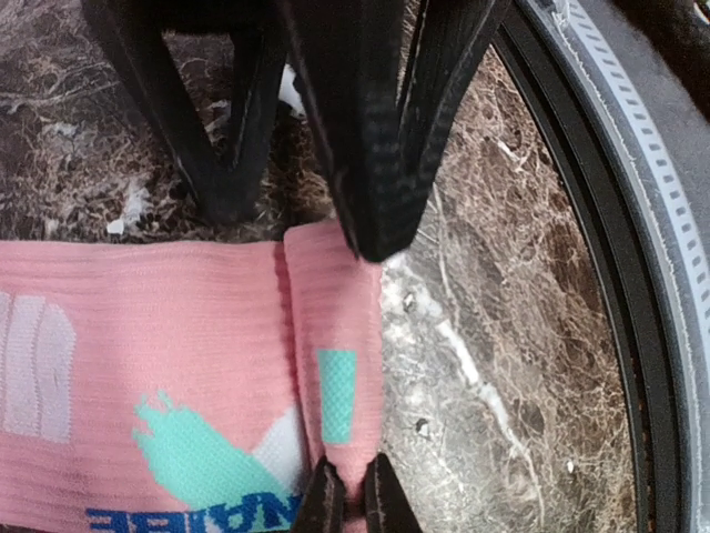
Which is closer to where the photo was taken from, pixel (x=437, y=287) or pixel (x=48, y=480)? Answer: pixel (x=48, y=480)
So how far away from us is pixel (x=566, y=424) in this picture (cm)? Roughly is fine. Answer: about 12 centimetres
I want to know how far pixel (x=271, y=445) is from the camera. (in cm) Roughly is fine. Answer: about 9 centimetres
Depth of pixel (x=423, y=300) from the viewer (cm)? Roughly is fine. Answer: about 12 centimetres
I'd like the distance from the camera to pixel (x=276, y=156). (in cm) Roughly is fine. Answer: about 12 centimetres
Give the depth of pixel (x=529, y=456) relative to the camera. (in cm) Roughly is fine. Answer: about 12 centimetres
